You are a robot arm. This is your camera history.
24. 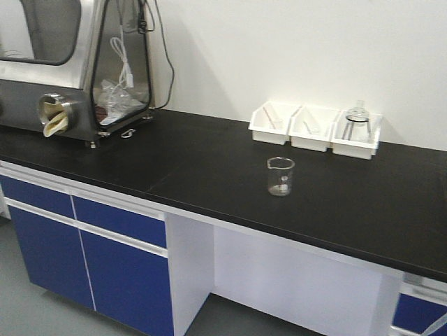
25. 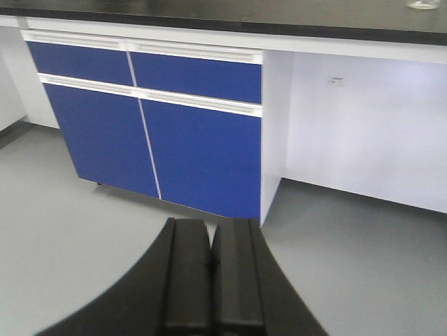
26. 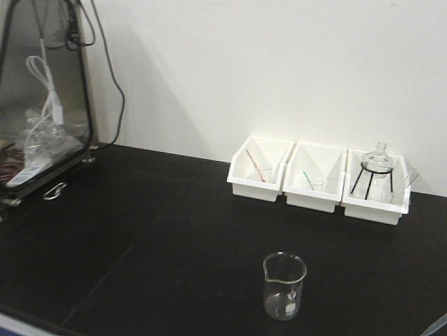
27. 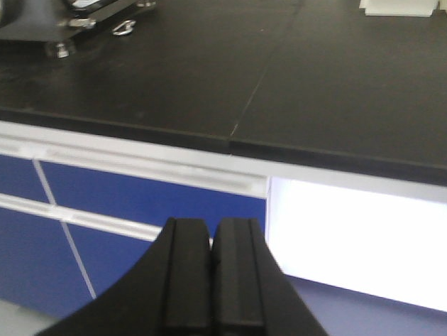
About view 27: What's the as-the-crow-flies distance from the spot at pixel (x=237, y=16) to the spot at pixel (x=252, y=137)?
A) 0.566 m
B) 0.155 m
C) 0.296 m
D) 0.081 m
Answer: A) 0.566 m
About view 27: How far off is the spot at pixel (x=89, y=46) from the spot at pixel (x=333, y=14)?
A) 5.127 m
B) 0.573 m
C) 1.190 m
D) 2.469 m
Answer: B) 0.573 m
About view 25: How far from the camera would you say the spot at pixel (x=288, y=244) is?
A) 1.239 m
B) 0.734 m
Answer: A) 1.239 m
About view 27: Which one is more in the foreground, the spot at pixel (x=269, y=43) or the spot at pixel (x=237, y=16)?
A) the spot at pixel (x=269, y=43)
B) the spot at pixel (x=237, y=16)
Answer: A) the spot at pixel (x=269, y=43)
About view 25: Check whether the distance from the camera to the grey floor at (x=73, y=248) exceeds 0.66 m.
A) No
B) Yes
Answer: B) Yes
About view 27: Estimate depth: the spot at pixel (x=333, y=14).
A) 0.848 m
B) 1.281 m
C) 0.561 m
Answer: A) 0.848 m
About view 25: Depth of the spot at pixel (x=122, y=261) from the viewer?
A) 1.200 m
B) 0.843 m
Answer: A) 1.200 m
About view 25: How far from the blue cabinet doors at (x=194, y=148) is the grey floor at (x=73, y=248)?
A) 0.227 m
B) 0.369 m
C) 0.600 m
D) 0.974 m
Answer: C) 0.600 m
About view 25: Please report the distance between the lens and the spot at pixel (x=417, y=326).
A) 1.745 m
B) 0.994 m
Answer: B) 0.994 m
